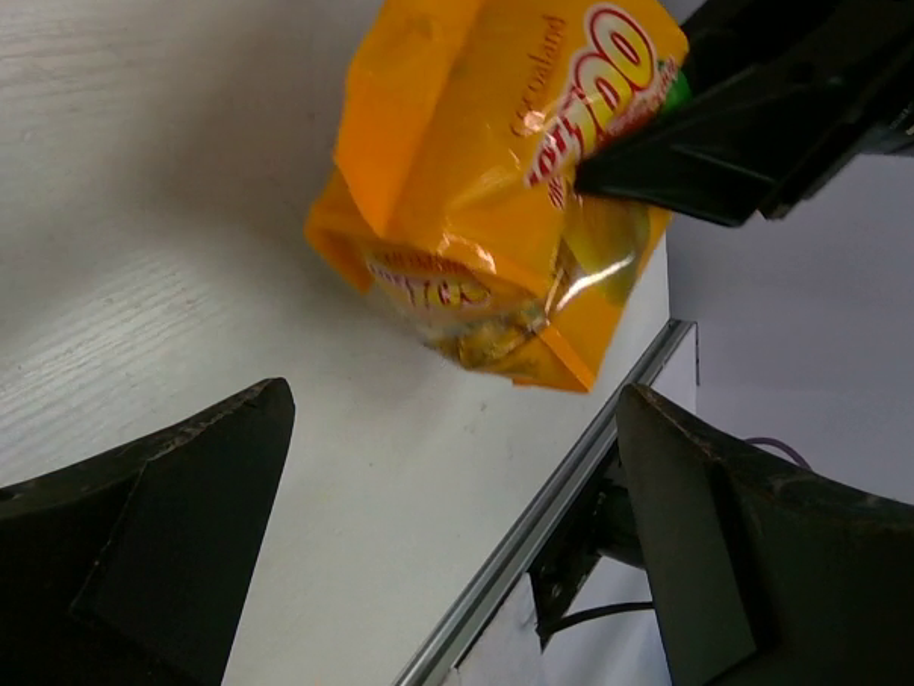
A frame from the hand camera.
Query: How long is a straight line from the fingertips to the orange-yellow bag @ (500, 68)?
Result: 3.7 inches.
